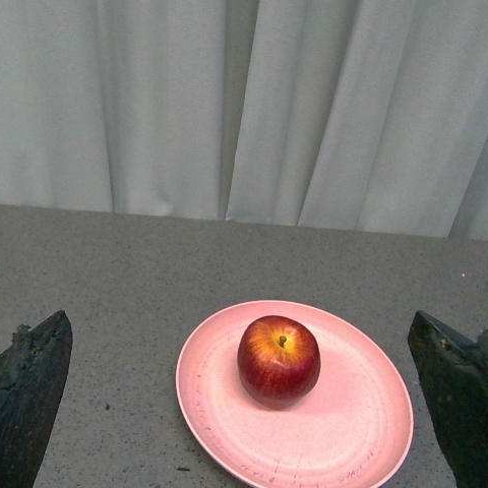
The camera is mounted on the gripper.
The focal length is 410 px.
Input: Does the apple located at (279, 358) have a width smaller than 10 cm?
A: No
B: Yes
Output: B
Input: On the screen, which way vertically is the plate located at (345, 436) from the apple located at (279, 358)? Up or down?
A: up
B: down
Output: B
